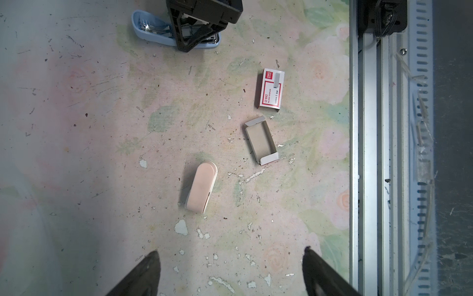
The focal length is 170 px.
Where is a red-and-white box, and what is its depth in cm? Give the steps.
Position in the image: (273, 76)
Opposite edges: (261, 88), (282, 90)
Span in pixels = √((282 - 261)² + (90 - 88)²) = 21 px
Physical span ≈ 3.0 cm
Depth = focal length · physical span / span in pixels = 170 · 3.0 / 21 = 24.3 cm
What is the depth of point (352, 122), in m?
0.254
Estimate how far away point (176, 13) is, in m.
0.173
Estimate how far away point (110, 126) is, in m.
0.233
